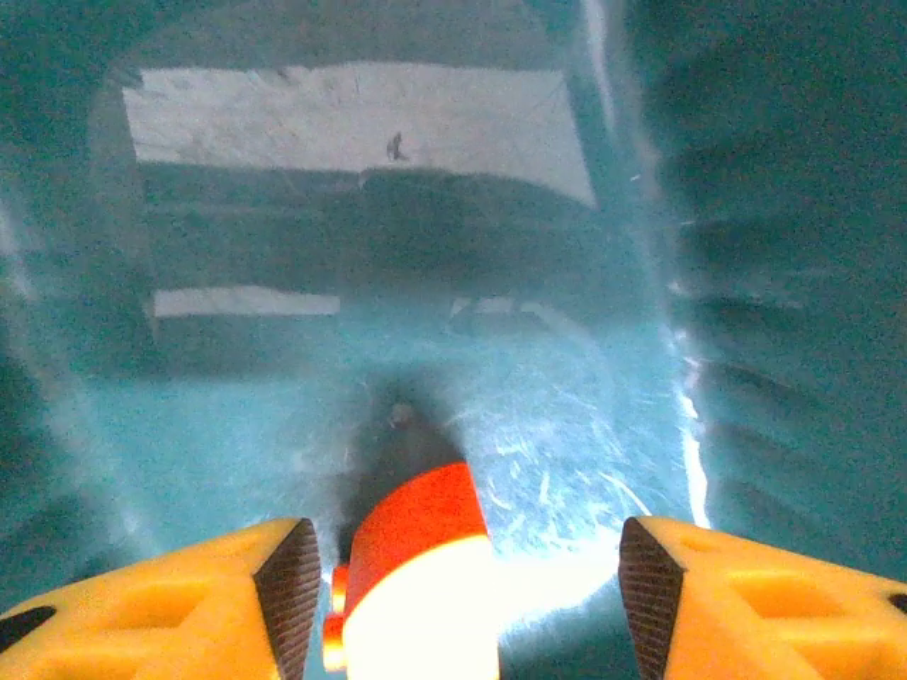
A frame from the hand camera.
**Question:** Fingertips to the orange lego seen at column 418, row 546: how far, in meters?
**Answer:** Measured from the fingertips, the orange lego seen at column 418, row 546 is 0.014 m away.

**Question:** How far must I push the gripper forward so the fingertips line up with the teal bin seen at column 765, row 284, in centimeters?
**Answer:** The axial distance from the jaws to the teal bin seen at column 765, row 284 is 2.6 cm.

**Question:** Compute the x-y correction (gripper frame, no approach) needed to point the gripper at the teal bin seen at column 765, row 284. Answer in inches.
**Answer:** The in-plane displacement from the gripper axis to the teal bin seen at column 765, row 284 amounts to 2.2 in to the right and 1.5 in up.

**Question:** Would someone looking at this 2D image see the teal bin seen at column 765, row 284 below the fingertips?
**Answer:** No.

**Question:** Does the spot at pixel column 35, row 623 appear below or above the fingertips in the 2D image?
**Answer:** In the 2D image, the spot at pixel column 35, row 623 is below the fingertips.

